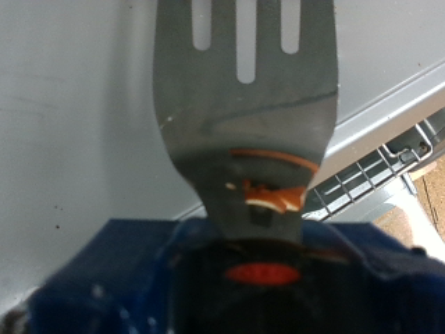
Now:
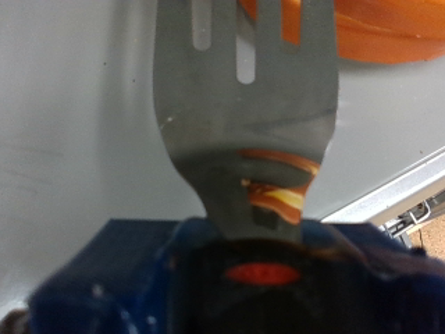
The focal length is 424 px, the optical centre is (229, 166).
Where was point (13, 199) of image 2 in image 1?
[20, 125]
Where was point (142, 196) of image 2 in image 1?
[147, 118]
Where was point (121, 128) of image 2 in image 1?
[121, 54]
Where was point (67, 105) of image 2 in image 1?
[67, 34]
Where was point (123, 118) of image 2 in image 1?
[122, 45]
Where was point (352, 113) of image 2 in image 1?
[349, 30]
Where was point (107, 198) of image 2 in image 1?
[113, 121]
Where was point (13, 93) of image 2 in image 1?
[14, 26]
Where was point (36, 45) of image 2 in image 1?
out of view
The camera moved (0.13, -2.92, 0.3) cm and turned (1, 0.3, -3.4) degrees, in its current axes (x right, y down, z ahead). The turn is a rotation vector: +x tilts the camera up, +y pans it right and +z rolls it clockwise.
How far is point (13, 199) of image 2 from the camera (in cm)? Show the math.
Match in image 1: (20, 125)
Lens distortion: small
Without the rotation = (20, 125) rotated by (-1, -0.3, 3.4) degrees = (20, 120)
Parallax in y = 120 - 199 = -79 px
Pixels from centre = 120 - 166 = -46 px
Depth = (focal length · move down - pixels from centre · move ahead) / parallax = (424 · (-2.92) - (-46) · 0.3) / (-79) = (-1238.08 - (-13.8)) / (-79) = -1224.28 / (-79) = 15.5 cm
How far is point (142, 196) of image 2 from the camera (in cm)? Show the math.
Match in image 1: (147, 118)
Lens distortion: small
Without the rotation = (147, 118) rotated by (-1, -0.3, 3.4) degrees = (148, 121)
Parallax in y = 121 - 196 = -75 px
Pixels from centre = 121 - 166 = -45 px
Depth = (focal length · move down - pixels from centre · move ahead) / parallax = (424 · (-2.92) - (-45) · 0.3) / (-75) = (-1238.08 - (-13.5)) / (-75) = -1224.58 / (-75) = 16.3 cm
